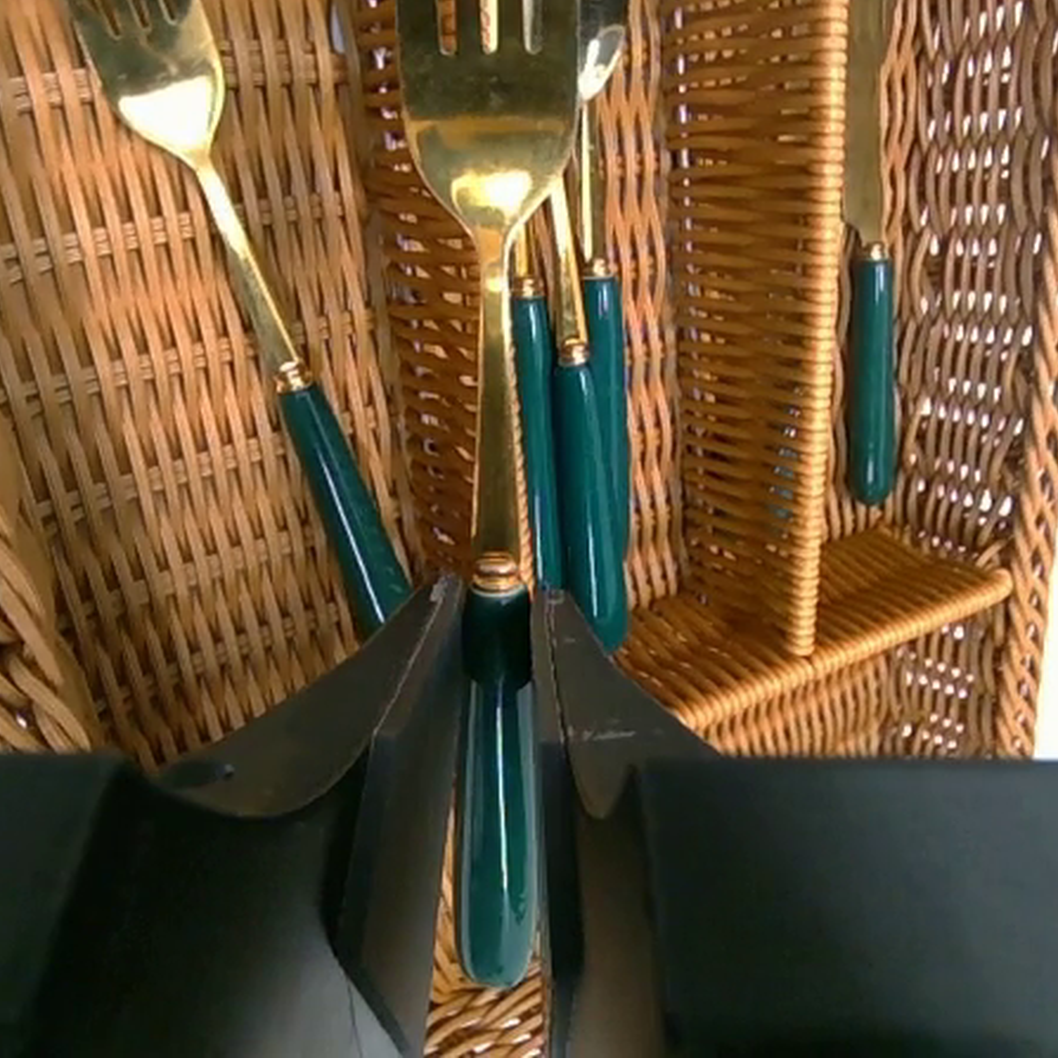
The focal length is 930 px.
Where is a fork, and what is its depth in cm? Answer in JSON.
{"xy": [488, 117], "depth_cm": 14.0}
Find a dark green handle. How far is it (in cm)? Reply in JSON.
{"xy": [493, 820], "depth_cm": 14.8}
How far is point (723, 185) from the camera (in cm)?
23.2
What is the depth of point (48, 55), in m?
0.174
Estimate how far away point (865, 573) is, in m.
0.292
